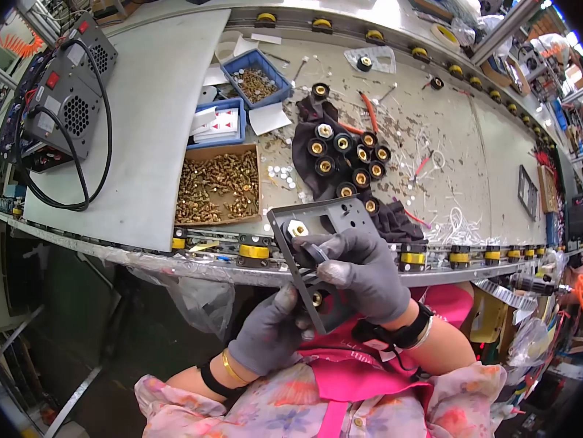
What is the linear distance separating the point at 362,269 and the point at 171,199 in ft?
0.958

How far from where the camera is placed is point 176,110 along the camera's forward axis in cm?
32.7

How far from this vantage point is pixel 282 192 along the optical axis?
41.4 cm

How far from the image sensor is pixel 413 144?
1.457ft

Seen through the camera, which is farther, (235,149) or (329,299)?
(235,149)

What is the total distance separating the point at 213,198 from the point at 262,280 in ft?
0.577

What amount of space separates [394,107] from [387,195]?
229 mm

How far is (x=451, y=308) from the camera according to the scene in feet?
1.126

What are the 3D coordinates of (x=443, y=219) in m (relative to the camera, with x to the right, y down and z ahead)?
(0.353, 0.004, 0.431)

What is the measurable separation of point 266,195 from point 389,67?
46.0 centimetres

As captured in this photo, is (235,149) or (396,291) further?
(235,149)

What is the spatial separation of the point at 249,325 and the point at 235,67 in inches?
19.30

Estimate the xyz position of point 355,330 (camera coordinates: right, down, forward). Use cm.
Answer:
(9.0, 15.3, 27.2)

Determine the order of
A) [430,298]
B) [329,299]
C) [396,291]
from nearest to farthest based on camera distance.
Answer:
[396,291]
[329,299]
[430,298]

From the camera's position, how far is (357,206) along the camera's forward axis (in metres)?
0.358

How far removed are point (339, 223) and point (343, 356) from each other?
237 millimetres

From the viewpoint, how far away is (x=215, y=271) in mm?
308

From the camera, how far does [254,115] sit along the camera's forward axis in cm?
40.1

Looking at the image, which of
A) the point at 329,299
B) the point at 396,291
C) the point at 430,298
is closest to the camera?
the point at 396,291

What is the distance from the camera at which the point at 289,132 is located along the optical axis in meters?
0.426

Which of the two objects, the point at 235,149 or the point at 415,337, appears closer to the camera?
the point at 415,337

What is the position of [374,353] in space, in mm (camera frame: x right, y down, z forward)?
(165, 264, 363)

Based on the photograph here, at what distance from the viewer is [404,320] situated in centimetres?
21.1
